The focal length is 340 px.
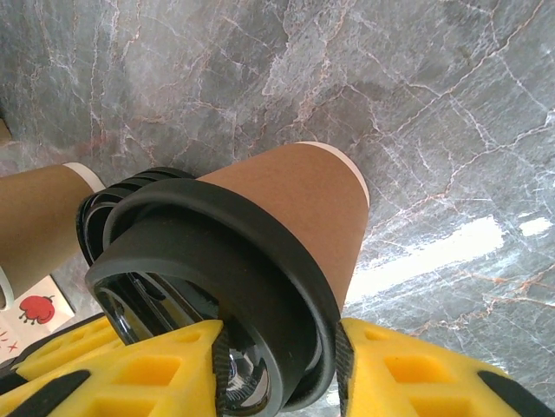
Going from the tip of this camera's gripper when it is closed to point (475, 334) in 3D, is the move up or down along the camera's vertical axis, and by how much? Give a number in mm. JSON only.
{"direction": "down", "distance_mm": 32}

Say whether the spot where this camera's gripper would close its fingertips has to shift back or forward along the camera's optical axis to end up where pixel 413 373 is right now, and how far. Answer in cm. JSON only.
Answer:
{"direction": "back", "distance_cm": 2.2}

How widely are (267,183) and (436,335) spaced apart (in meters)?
0.141

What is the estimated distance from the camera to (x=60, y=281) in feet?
1.310

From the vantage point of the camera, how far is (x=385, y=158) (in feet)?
0.513

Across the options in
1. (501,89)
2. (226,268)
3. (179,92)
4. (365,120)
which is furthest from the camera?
(179,92)

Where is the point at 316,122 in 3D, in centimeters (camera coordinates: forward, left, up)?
(16.4, -1.7, 4.0)

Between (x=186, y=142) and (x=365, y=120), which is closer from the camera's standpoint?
(x=365, y=120)

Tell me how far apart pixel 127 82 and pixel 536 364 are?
0.274 metres

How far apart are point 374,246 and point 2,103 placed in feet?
1.051

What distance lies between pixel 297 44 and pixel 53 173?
20.5cm

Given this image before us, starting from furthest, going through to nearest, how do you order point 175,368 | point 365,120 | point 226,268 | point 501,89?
point 365,120
point 501,89
point 226,268
point 175,368

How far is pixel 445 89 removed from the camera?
0.133 metres

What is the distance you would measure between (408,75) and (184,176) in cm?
12.8

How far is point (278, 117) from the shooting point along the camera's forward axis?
0.565 feet

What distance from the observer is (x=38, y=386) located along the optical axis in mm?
123

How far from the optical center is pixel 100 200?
7.01 inches

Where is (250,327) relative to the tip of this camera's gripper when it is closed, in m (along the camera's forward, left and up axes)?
(-0.005, 0.008, 0.003)

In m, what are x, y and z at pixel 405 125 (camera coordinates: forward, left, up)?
(0.146, -0.054, 0.035)

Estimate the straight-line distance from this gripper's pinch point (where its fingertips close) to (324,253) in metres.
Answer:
0.029

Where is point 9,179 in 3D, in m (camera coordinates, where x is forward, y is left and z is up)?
(0.227, 0.184, 0.018)

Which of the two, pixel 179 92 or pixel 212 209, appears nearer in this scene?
pixel 212 209

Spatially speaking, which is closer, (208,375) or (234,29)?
(208,375)

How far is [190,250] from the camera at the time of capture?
0.298 feet

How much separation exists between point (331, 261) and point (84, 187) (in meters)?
0.221

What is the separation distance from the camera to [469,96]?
13.1cm

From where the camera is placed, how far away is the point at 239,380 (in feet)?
0.358
